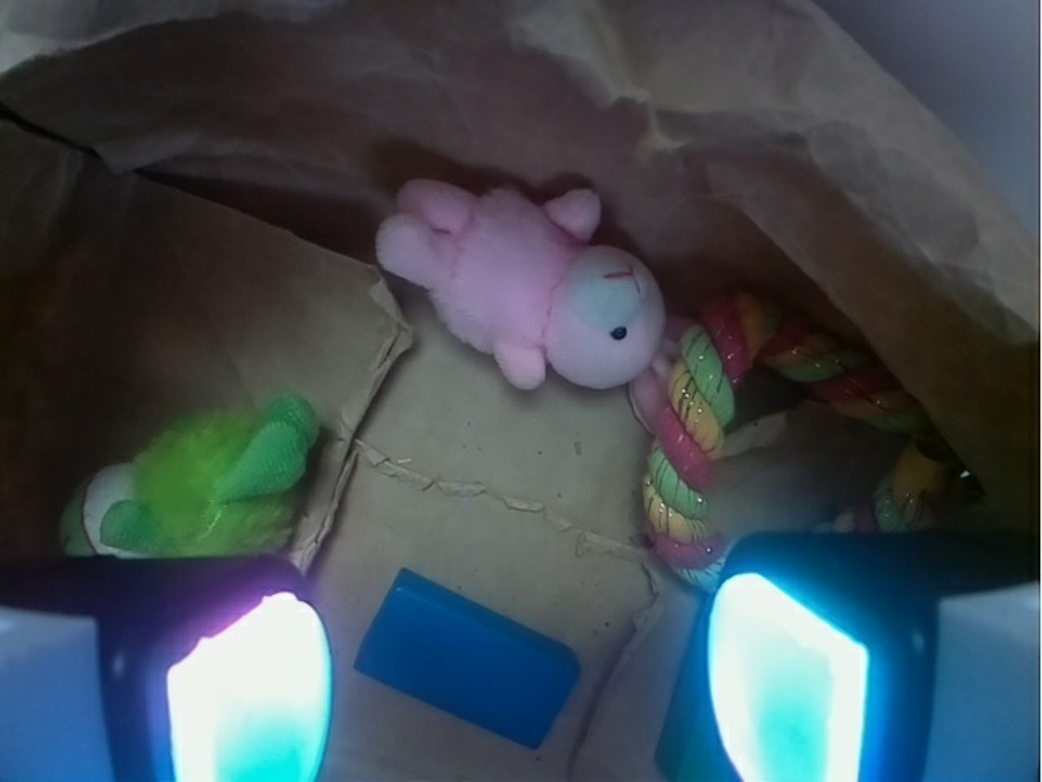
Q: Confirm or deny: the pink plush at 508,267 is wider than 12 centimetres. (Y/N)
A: N
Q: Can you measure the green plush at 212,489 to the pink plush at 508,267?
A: Estimated: 9.1 centimetres.
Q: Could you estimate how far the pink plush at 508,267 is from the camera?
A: 13.8 centimetres, roughly.
